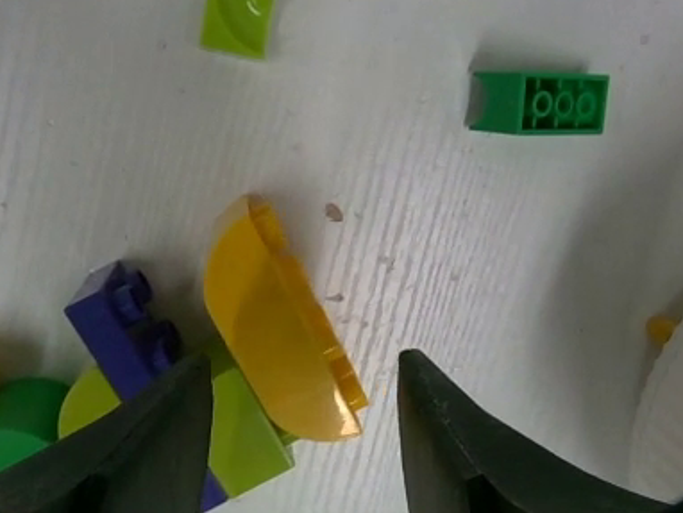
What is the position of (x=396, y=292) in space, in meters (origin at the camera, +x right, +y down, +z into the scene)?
(0.016, 0.010, 0.205)

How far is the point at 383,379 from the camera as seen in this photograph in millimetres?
211

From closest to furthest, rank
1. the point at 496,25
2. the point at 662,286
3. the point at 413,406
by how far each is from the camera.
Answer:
the point at 413,406 → the point at 496,25 → the point at 662,286

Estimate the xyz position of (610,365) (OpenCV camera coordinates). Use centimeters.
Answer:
(8.4, 3.4, 22.2)

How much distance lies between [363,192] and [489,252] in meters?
0.041

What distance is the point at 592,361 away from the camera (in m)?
0.221

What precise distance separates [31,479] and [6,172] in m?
0.120

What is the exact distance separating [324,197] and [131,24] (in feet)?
0.217

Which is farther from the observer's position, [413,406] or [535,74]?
[535,74]

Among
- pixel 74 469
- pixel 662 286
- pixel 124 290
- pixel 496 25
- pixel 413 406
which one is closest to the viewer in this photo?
pixel 74 469

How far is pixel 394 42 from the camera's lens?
188 mm

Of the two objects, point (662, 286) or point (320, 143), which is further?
point (662, 286)

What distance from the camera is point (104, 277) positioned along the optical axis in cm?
17.6

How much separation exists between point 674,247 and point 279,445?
5.22 inches

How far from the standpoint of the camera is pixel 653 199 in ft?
0.689

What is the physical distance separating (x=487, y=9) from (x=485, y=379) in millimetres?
107

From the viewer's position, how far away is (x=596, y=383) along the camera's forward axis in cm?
22.3

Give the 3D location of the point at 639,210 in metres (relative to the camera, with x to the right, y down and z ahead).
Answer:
(0.088, -0.014, 0.210)

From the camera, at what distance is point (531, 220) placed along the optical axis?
206mm

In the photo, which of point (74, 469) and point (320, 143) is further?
point (320, 143)

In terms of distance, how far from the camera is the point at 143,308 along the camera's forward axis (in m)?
0.172

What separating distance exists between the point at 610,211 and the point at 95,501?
17.4 cm

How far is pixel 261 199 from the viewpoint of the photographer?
0.192 m
